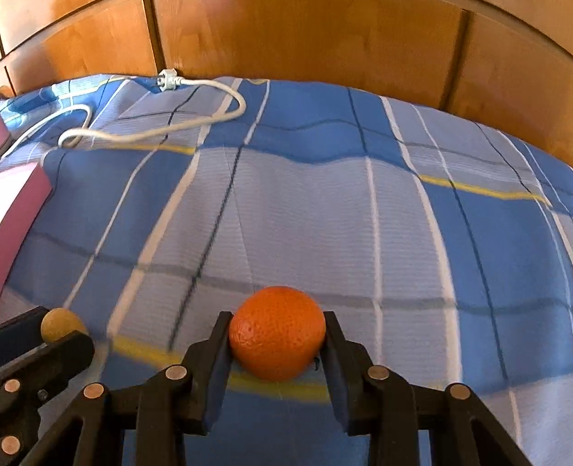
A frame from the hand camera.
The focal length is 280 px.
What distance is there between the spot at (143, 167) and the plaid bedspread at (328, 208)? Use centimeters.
14.1 centimeters
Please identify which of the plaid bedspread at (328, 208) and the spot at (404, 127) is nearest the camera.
the plaid bedspread at (328, 208)
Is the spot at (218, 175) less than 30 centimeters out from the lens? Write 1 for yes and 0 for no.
1
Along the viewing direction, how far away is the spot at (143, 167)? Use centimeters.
19.2 centimeters
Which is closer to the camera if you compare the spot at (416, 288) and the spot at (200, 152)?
the spot at (416, 288)
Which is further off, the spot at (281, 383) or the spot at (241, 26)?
the spot at (241, 26)
